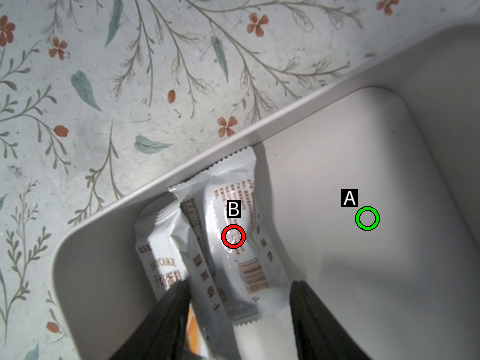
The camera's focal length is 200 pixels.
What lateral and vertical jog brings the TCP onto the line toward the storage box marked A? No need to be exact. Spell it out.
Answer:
Right by seventy-four millimetres, up by thirteen millimetres
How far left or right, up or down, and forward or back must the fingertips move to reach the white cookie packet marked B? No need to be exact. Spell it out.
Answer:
Left by five millimetres, up by eighteen millimetres, forward by fifteen millimetres
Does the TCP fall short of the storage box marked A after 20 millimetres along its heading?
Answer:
Yes
